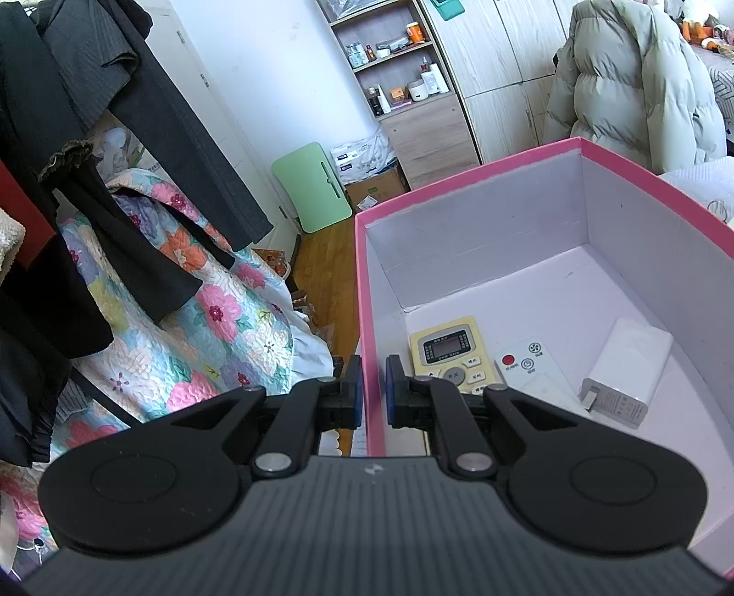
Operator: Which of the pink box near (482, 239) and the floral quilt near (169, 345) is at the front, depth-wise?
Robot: Closer: the pink box
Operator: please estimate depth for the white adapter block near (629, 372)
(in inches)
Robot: Approximately 6.0 in.
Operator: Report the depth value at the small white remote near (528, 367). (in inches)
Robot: 8.8 in, roughly.
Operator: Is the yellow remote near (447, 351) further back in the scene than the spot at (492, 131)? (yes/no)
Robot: no
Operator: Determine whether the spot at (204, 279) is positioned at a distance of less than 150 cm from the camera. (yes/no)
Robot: yes
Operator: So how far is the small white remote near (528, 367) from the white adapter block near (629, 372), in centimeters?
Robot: Just about 7.9 cm.
